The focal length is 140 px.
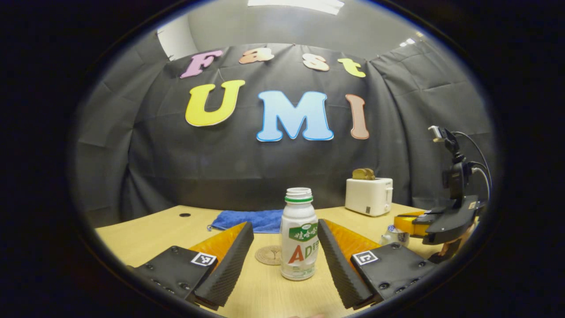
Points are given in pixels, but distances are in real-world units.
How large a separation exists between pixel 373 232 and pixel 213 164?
0.75 m

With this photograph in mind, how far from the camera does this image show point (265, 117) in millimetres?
671

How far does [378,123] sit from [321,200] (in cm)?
66.0

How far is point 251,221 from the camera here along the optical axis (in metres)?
0.46

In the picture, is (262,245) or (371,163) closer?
(262,245)

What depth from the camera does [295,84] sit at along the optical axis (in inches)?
27.33

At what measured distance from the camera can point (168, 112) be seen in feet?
2.17

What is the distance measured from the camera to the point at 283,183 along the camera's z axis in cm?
65.3

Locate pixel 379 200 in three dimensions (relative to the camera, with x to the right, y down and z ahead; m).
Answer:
(0.383, 0.176, 0.443)

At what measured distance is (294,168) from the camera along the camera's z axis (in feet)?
2.16

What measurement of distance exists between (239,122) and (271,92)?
0.844 ft

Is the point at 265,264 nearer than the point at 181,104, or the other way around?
the point at 265,264

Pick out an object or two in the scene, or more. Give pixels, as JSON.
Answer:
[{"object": "teapot", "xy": [394, 235]}]

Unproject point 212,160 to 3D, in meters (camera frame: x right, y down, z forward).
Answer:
(-0.354, -0.004, 0.651)

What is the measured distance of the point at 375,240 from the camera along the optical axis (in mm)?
273

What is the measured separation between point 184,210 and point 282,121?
737 millimetres

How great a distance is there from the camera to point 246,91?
68.2cm
